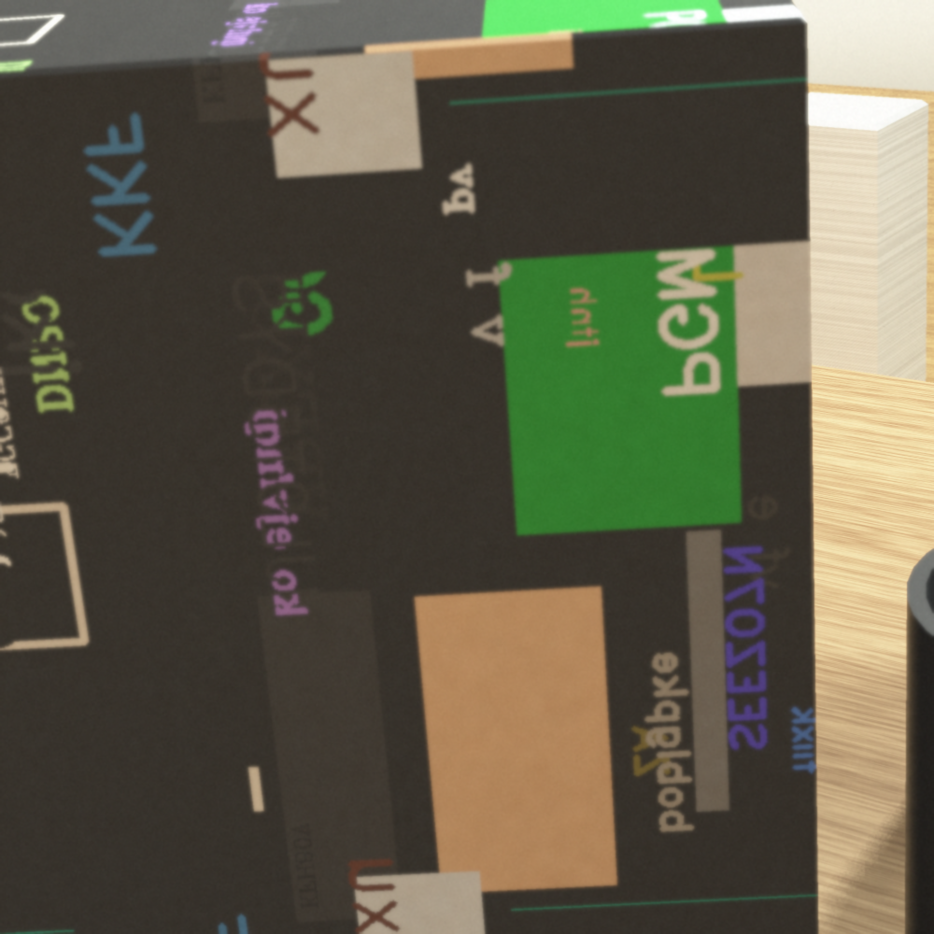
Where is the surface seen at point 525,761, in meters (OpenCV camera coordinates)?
(0.009, 0.046, 0.326)

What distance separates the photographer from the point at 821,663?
0.550 metres

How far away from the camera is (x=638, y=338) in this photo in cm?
30.0

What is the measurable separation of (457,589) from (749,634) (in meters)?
0.045

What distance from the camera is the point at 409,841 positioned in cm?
33.2

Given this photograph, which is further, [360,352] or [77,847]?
[77,847]

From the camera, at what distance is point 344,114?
0.946 feet

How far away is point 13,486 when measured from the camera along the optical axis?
31.0cm

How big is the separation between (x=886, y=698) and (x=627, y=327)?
0.258m

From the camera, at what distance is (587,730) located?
12.74 inches

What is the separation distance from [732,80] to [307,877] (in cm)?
14.1

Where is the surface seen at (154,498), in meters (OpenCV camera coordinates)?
(-0.046, 0.005, 0.311)

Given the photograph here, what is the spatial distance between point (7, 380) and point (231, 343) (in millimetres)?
33

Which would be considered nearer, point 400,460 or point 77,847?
point 400,460

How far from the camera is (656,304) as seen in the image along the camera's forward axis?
298 millimetres

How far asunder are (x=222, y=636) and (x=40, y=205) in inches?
2.78

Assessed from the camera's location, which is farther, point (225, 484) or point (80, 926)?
point (80, 926)

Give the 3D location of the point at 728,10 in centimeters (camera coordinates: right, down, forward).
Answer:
(3.6, -6.3, 29.0)

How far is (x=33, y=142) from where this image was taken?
291 mm

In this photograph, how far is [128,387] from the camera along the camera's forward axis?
0.304 meters

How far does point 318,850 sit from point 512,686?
4.2 centimetres
